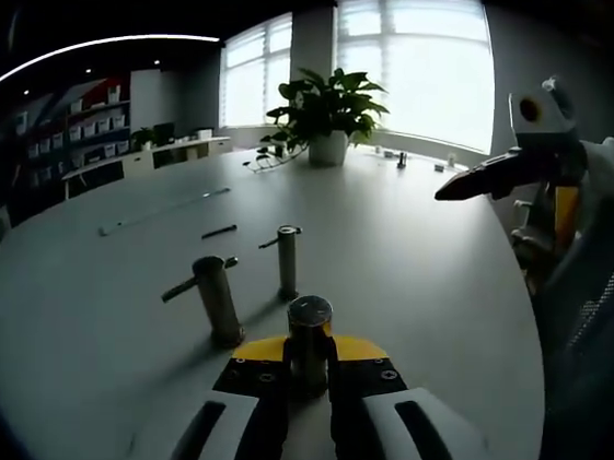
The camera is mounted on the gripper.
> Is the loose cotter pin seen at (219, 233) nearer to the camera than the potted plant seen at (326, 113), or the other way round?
The loose cotter pin is closer to the camera.
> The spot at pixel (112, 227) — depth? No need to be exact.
Roughly 299 mm.
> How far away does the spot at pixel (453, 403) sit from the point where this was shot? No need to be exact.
I'd estimate 94 mm.
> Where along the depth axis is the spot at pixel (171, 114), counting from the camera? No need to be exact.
4358 mm.
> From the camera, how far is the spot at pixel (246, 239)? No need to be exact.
It's roughly 283 mm from the lens.
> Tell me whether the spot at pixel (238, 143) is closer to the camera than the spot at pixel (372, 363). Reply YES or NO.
NO.
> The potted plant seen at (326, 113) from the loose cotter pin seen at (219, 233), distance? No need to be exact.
570 mm or so.
